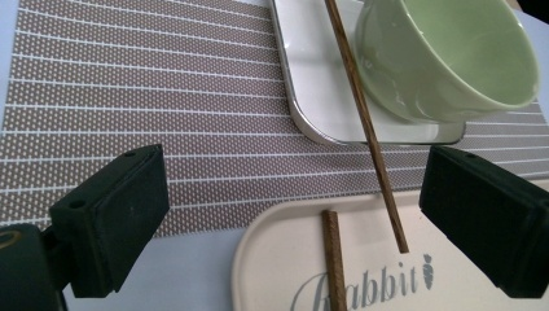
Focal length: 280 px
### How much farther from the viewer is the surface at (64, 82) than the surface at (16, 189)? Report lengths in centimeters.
2.0

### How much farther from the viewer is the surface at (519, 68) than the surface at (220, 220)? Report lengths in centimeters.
4.7

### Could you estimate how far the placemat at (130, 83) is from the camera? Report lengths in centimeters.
14.1

